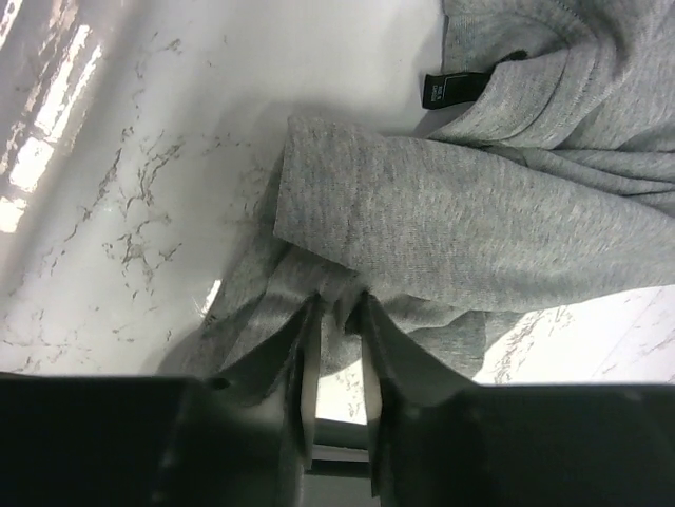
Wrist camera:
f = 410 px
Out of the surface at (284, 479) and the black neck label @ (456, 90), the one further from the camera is the black neck label @ (456, 90).
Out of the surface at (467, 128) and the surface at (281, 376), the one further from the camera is the surface at (467, 128).
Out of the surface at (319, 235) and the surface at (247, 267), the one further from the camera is the surface at (247, 267).
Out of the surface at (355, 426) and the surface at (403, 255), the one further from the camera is the surface at (355, 426).
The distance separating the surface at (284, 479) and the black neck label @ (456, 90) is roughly 13 cm.
